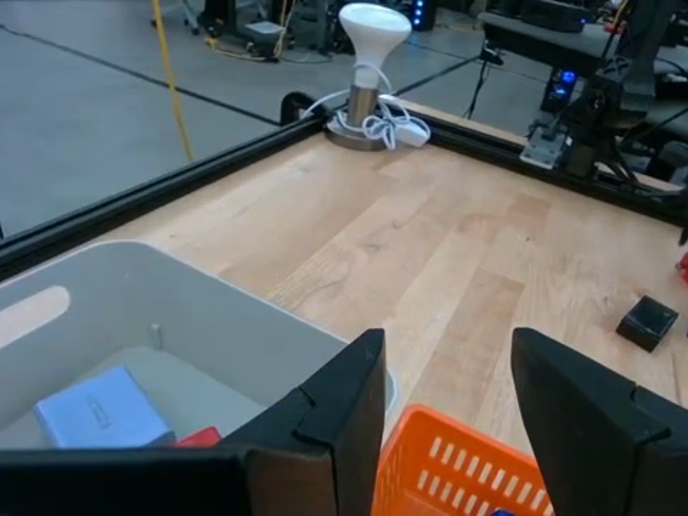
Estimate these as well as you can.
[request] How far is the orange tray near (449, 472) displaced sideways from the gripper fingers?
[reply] 1.4 cm to the right
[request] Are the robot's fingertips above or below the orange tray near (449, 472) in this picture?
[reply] above
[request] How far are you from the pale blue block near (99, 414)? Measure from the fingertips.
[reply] around 21.6 cm
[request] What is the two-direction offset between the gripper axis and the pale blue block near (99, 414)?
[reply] 16.6 cm to the left and 9.8 cm down
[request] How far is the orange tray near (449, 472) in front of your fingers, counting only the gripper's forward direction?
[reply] around 9.5 cm
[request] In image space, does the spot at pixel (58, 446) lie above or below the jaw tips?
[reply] below
